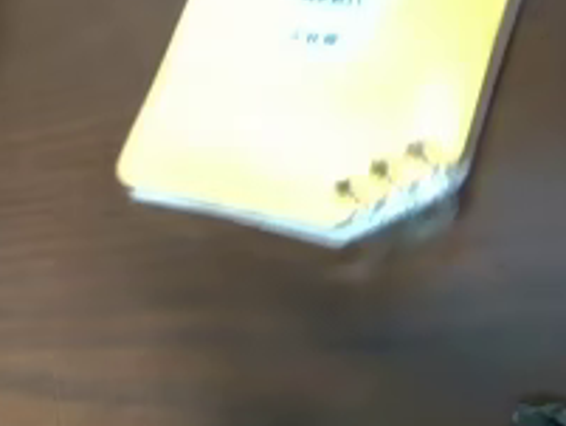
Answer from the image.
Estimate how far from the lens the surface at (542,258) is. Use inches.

8.3 in

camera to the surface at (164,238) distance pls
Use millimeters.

232 mm

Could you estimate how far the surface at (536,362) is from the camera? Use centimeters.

20.2 cm

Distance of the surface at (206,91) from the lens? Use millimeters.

231 mm

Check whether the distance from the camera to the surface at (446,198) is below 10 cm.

no

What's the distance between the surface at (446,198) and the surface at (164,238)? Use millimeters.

66 mm

